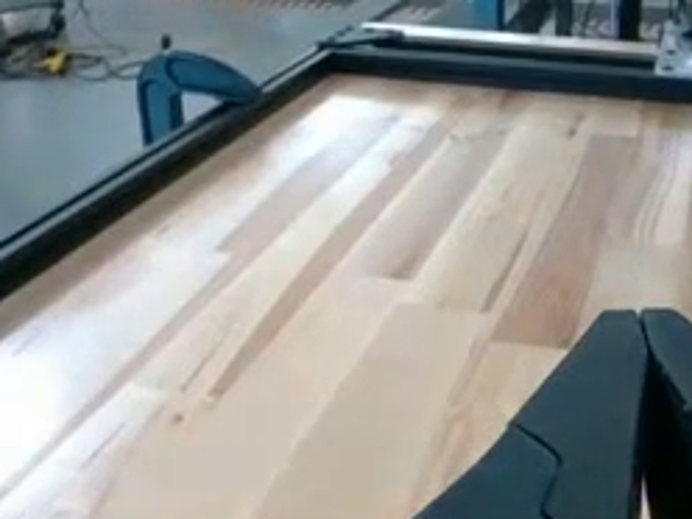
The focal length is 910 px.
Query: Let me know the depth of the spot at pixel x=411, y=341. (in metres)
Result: Maybe 0.420 meters.
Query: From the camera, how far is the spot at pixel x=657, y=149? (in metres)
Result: I'd estimate 0.608 meters.
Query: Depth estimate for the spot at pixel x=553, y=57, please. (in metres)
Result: 0.775 meters, roughly.
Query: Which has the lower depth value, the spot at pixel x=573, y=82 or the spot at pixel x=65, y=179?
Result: The spot at pixel x=573, y=82 is nearer.
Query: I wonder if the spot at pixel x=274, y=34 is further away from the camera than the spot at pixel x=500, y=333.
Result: yes
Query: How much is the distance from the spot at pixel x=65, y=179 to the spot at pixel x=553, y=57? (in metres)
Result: That's roughly 2.387 meters.
